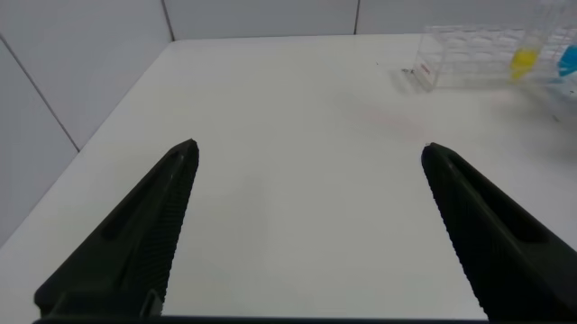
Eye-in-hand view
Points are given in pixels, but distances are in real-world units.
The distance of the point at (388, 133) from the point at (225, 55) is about 34.8cm.
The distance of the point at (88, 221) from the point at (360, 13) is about 60.4cm.
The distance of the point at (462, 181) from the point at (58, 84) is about 40.8cm.
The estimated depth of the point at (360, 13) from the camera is 60.6cm.
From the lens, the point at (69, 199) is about 30.8cm away.
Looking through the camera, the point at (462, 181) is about 8.9cm away.
